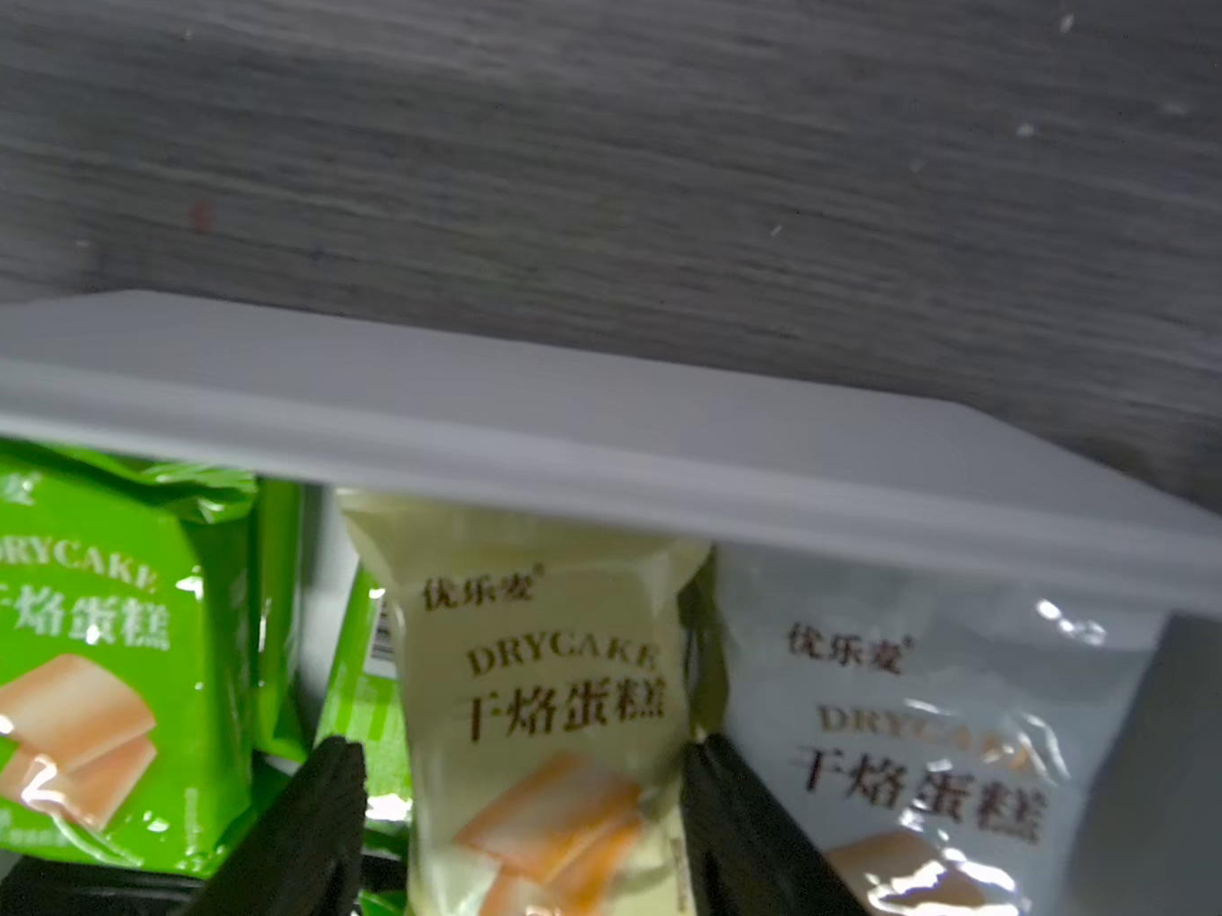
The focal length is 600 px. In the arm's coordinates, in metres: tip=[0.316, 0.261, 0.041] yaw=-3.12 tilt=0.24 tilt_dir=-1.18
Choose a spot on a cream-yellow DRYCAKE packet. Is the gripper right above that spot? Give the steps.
Cream-yellow DRYCAKE packet: at (543, 699)
Spot straight below the gripper: (546, 763)
Gap right in the picture: about 0.000 m
Gap up in the picture: about 0.021 m
Picture right, in the arm's axes = (cos(yaw), sin(yaw)) = (cos(-3.12), sin(-3.12)) = (-1.000, -0.022)
Picture up, in the arm's axes = (-sin(yaw), cos(yaw)) = (0.022, -1.000)
Move = gap right * picture right + gap up * picture up = 0.000 * (-1.000, -0.022) + 0.021 * (0.022, -1.000) = (0.000, -0.021) m
New position = tip + move = (0.316, 0.261) + (0.000, -0.021) = (0.316, 0.240) m
Length of the move = sqrt(0.000^2 + (-0.021)^2) = 0.021 m
Lined up (within 0.02 m)? 0.021 >= 0.02, so no
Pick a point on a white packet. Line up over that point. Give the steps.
White packet: at (933, 763)
Spot straight below the gripper: (546, 763)
Gap right in the picture: about 0.054 m
Gap up in the picture: about 0.009 m
Picture right, in the arm's axes = (cos(yaw), sin(yaw)) = (cos(-3.12), sin(-3.12)) = (-1.000, -0.022)
Picture up, in the arm's axes = (-sin(yaw), cos(yaw)) = (0.022, -1.000)
Move = gap right * picture right + gap up * picture up = 0.054 * (-1.000, -0.022) + 0.009 * (0.022, -1.000) = (-0.054, -0.010) m
New position = tip + move = (0.316, 0.261) + (-0.054, -0.010) = (0.262, 0.251) m
Length of the move = sqrt((-0.054)^2 + (-0.010)^2) = 0.055 m
Lined up before moving (within 0.02 m)? 0.055 >= 0.02, so no
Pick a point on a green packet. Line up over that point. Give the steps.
Green packet: at (82, 651)
Spot straight below the gripper: (546, 763)
Gap right in the picture: about -0.069 m
Gap up in the picture: about 0.018 m
Picture right, in the arm's axes = (cos(yaw), sin(yaw)) = (cos(-3.12), sin(-3.12)) = (-1.000, -0.022)
Picture up, in the arm's axes = (-sin(yaw), cos(yaw)) = (0.022, -1.000)
Move = gap right * picture right + gap up * picture up = -0.069 * (-1.000, -0.022) + 0.018 * (0.022, -1.000) = (0.069, -0.016) m
New position = tip + move = (0.316, 0.261) + (0.069, -0.016) = (0.385, 0.245) m
Length of the move = sqrt(0.069^2 + (-0.016)^2) = 0.071 m
Lined up before moving (within 0.02 m)? 0.071 >= 0.02, so no
